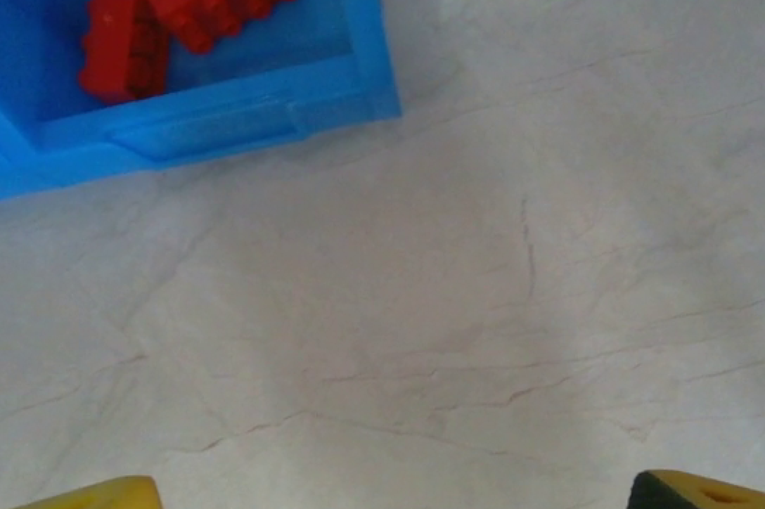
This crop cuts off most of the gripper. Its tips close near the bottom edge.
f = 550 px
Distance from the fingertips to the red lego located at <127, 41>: 23.1 centimeters.
